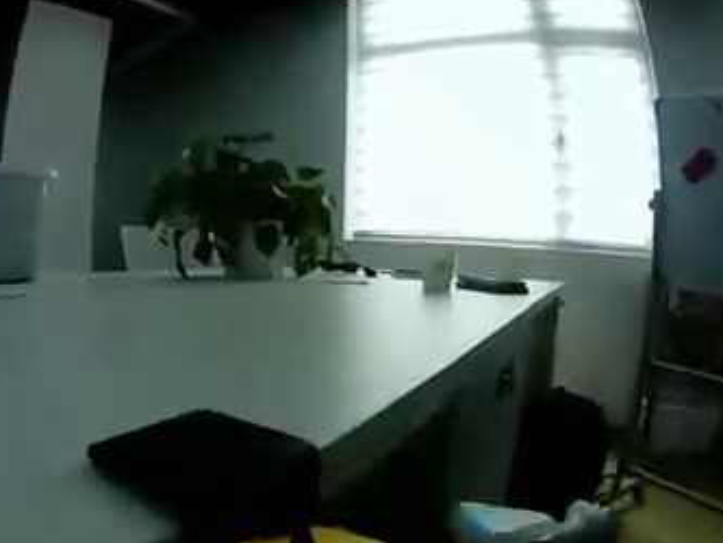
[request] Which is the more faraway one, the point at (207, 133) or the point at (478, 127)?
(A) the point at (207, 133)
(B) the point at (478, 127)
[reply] A
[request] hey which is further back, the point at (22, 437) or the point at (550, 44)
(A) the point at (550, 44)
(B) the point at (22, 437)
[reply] A
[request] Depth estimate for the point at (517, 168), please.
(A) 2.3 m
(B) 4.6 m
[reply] A
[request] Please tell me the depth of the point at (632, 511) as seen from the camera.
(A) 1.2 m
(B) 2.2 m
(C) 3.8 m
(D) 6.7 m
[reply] A
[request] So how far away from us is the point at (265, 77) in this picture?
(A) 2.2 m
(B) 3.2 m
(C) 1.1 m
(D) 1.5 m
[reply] B
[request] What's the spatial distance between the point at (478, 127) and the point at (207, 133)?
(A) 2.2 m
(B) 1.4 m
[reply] A
